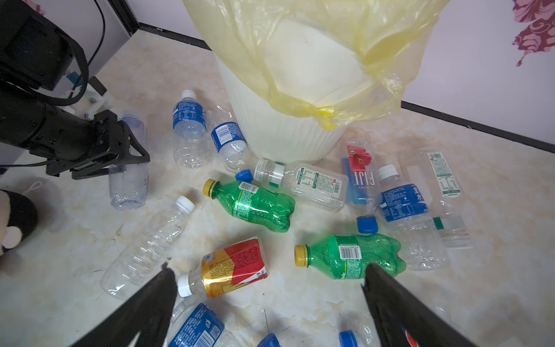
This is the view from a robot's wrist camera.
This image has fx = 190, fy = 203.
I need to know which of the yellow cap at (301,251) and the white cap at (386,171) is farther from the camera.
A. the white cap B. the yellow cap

A.

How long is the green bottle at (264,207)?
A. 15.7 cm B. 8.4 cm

A.

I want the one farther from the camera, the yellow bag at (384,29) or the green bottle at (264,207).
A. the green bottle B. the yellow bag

A.

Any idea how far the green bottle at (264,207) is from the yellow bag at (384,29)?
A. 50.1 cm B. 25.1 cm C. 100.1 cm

B.

